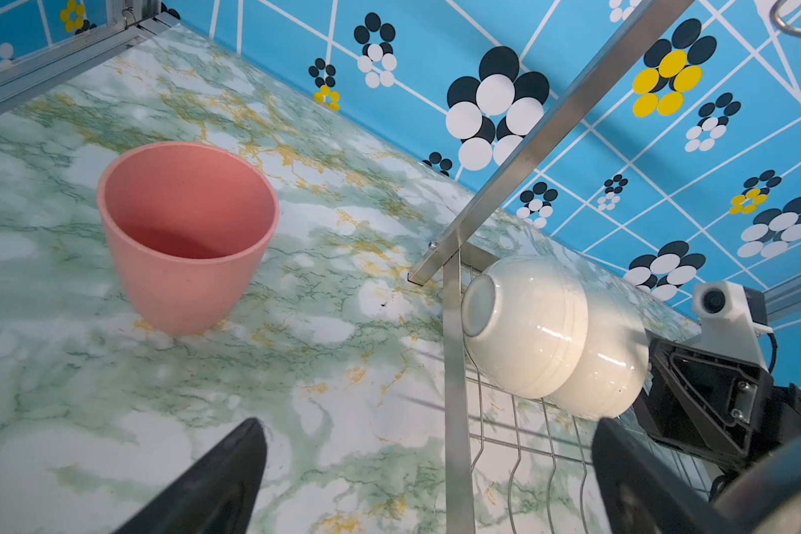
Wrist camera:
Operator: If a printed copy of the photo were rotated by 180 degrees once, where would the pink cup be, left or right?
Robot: right
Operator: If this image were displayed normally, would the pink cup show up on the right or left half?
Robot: left
